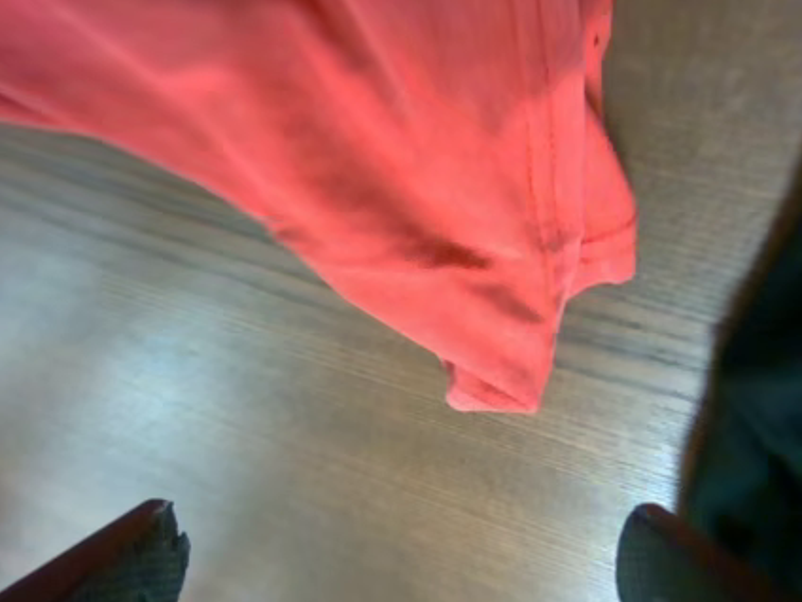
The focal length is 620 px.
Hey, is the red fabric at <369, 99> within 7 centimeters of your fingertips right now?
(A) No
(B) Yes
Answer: (A) No
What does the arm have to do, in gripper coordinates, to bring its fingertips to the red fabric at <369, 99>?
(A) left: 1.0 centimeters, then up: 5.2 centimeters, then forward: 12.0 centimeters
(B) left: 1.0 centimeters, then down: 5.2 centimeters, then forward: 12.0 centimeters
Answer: (A) left: 1.0 centimeters, then up: 5.2 centimeters, then forward: 12.0 centimeters
